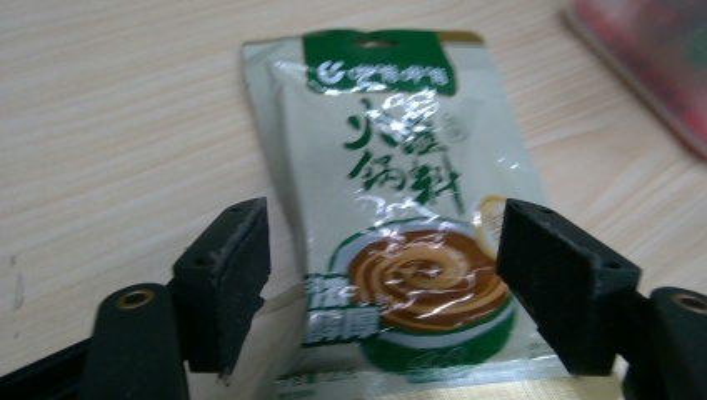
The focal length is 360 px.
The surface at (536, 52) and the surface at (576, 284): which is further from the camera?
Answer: surface at (536, 52)
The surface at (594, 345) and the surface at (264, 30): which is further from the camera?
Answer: surface at (264, 30)
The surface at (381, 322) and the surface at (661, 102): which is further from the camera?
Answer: surface at (661, 102)
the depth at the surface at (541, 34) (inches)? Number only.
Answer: 8.1
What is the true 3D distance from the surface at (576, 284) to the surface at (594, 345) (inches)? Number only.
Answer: 0.5
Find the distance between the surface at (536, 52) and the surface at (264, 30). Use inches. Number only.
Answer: 5.9
